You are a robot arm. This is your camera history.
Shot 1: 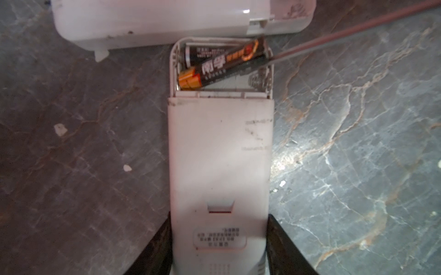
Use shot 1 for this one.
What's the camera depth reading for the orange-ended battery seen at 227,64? 7.2 centimeters.
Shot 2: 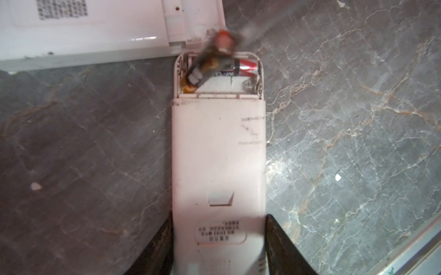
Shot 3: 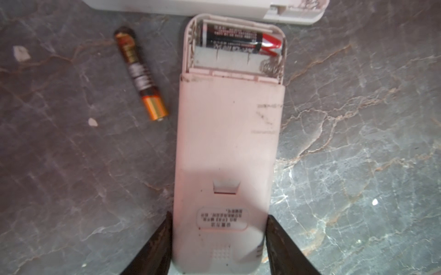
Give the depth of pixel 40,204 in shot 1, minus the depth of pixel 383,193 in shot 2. -3.0 centimeters.
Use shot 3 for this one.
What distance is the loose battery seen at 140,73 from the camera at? 8.3 centimeters.
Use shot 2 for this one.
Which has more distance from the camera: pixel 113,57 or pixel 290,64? Pixel 290,64.
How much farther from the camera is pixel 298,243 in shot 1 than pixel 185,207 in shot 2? 2.1 centimeters.
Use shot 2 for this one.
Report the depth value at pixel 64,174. 8.9 centimeters.
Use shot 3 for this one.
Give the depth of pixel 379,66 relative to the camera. 10.3 centimeters.
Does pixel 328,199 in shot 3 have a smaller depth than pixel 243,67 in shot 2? No.
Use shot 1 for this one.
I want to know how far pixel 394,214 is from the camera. 10.0 centimeters.
